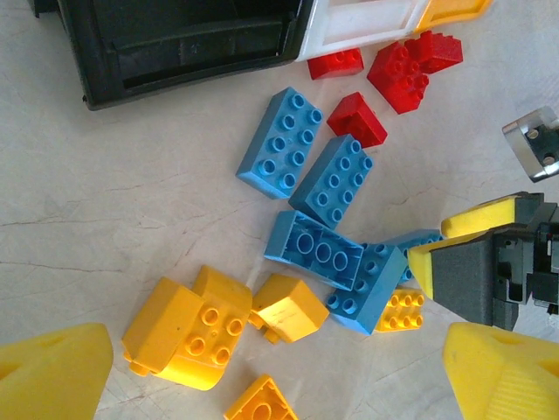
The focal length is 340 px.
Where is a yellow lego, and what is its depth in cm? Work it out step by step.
Position in the image: (286, 306)
Opposite edges: (261, 288), (310, 333)
Size in pixels = √((310 − 261)² + (333 − 288)²) = 67 px
True size ≈ 4.0 cm
Depth = focal length × true size ÷ size in pixels = 340 × 4.0 ÷ 67 = 20.3 cm
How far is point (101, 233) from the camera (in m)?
0.172
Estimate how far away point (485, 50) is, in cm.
38.9
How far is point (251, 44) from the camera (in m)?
0.178
